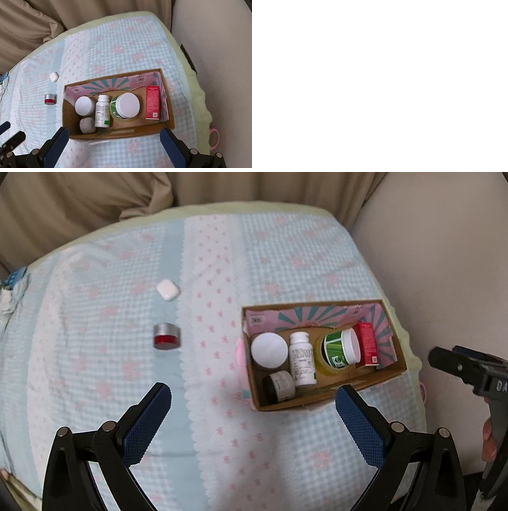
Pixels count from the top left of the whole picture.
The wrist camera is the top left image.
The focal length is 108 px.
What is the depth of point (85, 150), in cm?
35.5
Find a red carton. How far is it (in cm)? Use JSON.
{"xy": [152, 102], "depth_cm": 30.4}
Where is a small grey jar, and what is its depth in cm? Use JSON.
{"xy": [87, 125], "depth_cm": 32.7}
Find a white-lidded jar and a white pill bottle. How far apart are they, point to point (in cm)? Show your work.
White-lidded jar: at (84, 105), depth ≈ 35.8 cm
White pill bottle: at (102, 111), depth ≈ 33.6 cm
Difference in the image plane ≈ 6.9 cm
Depth difference = 35.8 - 33.6 = 2.2 cm
Total distance = sqrt(difference in the image plane^2 + depth difference^2) = sqrt(6.9^2 + 2.2^2) = 7.2 cm
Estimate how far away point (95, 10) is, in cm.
55.3
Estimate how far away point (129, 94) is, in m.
0.293
